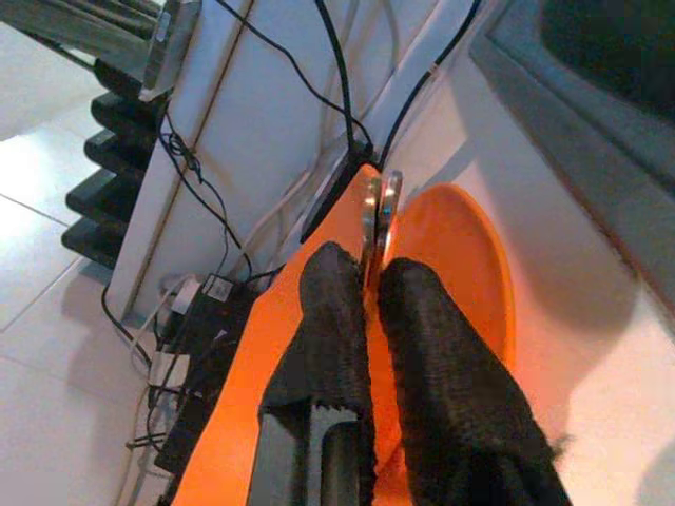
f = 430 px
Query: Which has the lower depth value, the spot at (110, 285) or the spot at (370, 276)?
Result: the spot at (370, 276)
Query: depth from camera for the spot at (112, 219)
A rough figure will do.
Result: 0.65 m
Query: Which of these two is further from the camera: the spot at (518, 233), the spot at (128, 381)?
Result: the spot at (128, 381)
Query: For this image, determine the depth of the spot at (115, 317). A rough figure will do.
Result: 0.70 m
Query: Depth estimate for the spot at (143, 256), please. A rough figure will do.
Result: 0.63 m
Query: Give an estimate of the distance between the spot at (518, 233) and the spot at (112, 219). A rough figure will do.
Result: 0.63 m
